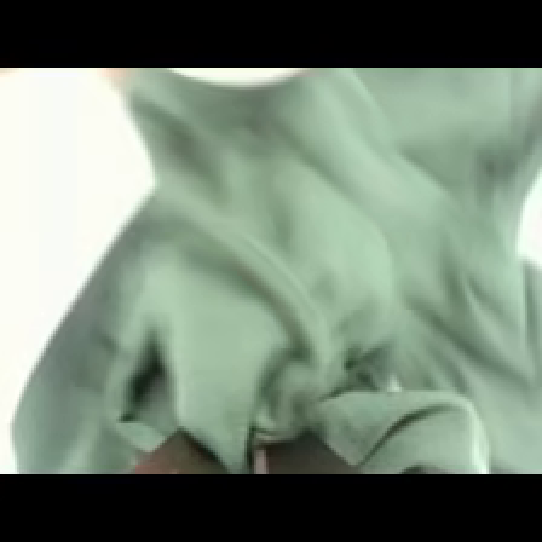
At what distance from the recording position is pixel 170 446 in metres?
0.146
